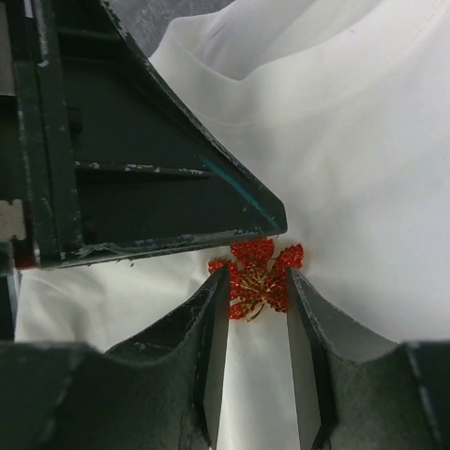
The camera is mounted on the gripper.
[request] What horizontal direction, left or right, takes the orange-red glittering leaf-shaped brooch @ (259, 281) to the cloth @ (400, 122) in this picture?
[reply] Right.
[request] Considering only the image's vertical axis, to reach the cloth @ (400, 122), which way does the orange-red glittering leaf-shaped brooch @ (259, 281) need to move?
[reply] Up.
